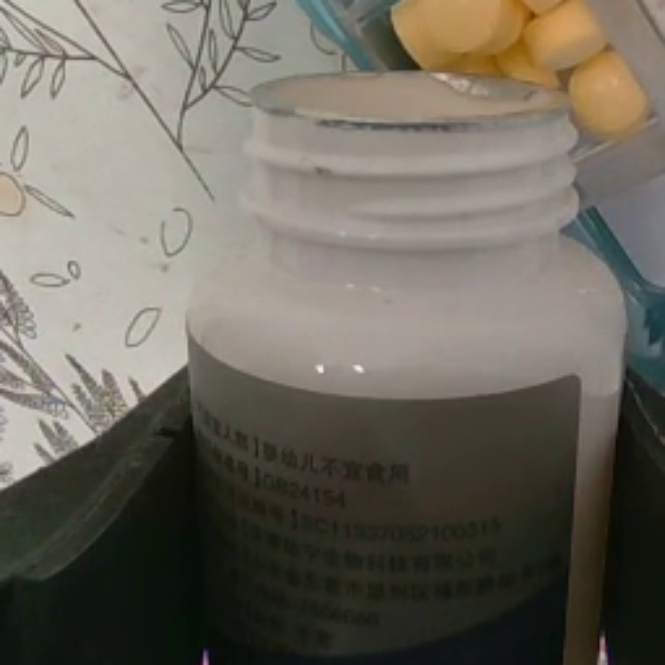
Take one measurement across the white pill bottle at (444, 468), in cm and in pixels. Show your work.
Actual size ≈ 4.5 cm
Endpoints: (199, 468), (611, 468)
Size in the image = 611 - 199 = 412 px
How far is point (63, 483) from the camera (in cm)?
9.5
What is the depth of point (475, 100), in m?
0.107
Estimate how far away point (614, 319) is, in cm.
10.9
